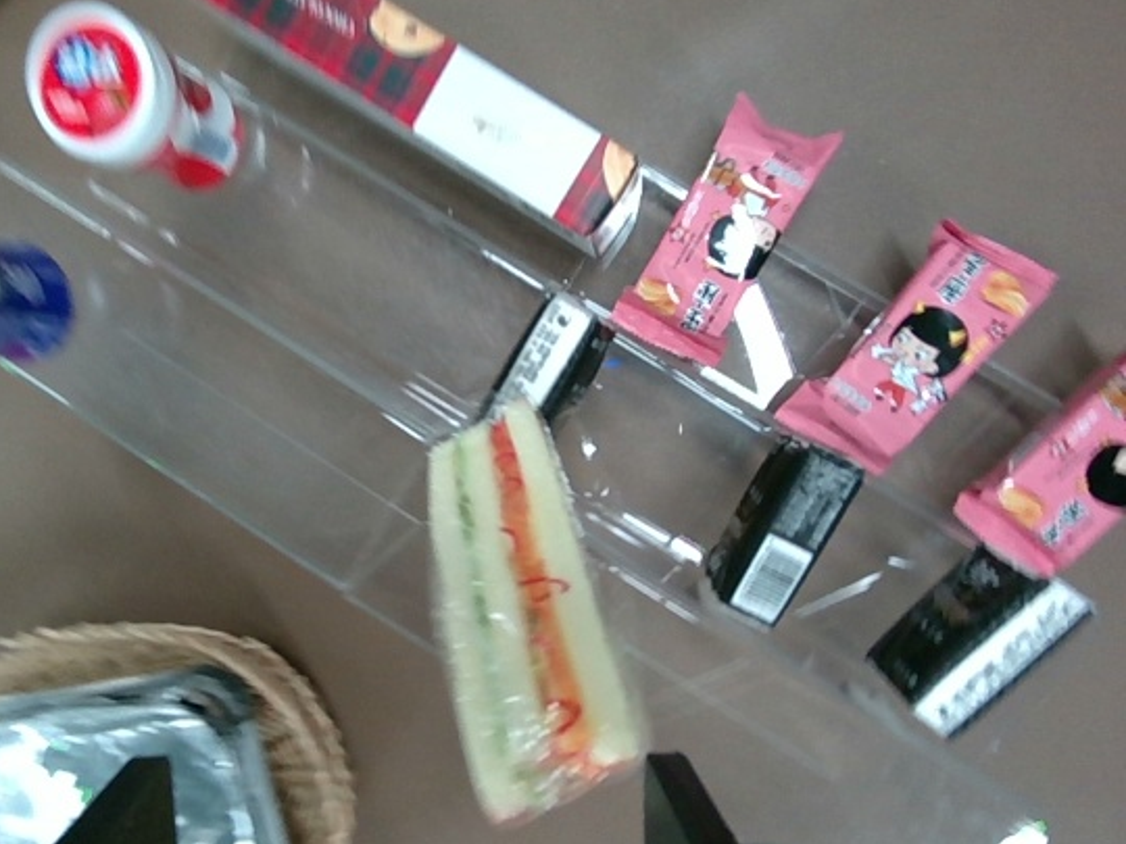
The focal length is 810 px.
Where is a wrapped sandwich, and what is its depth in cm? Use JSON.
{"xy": [526, 611], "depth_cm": 26.1}
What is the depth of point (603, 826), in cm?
50.0
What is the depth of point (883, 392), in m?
0.376
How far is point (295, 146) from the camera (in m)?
0.469
